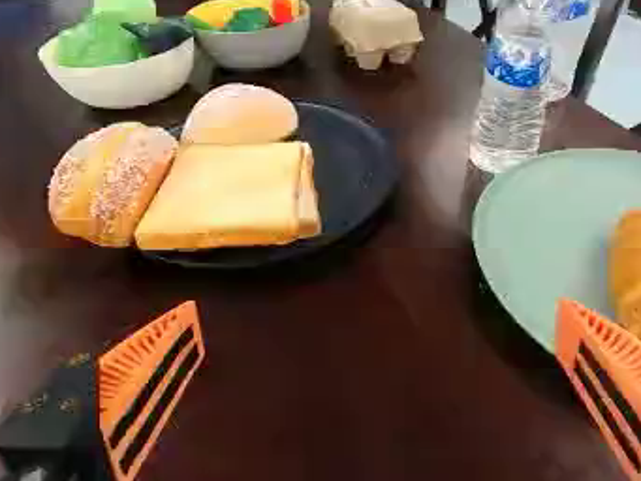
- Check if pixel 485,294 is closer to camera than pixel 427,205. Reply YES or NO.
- YES
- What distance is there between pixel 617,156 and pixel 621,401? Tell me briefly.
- Between pixel 617,156 and pixel 621,401, the distance is 33.0 cm.
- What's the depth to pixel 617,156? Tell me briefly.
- In this image, the depth of pixel 617,156 is roughly 37.2 cm.
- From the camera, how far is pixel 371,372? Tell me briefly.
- Along the camera's viewing axis, pixel 371,372 is 26.6 cm out.
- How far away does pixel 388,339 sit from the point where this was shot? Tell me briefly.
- The depth of pixel 388,339 is 28.2 cm.
